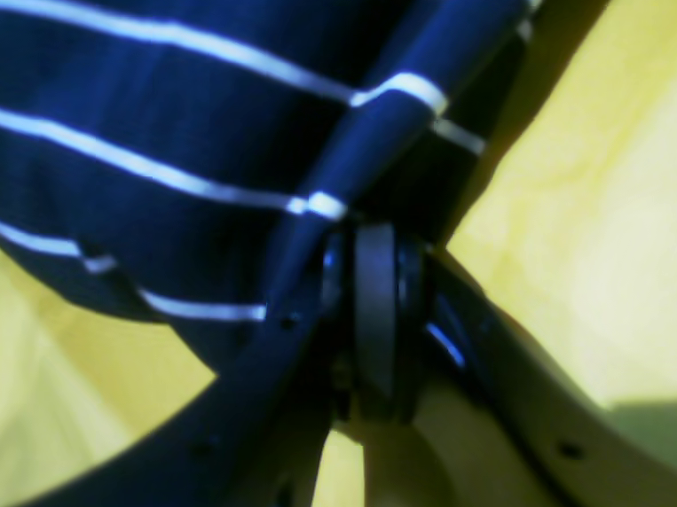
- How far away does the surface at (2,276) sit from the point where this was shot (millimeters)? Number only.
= 211
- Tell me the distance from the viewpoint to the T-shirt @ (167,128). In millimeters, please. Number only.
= 125
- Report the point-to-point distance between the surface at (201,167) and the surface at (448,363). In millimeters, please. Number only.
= 75
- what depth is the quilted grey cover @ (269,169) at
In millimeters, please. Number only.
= No quilted grey cover in view.
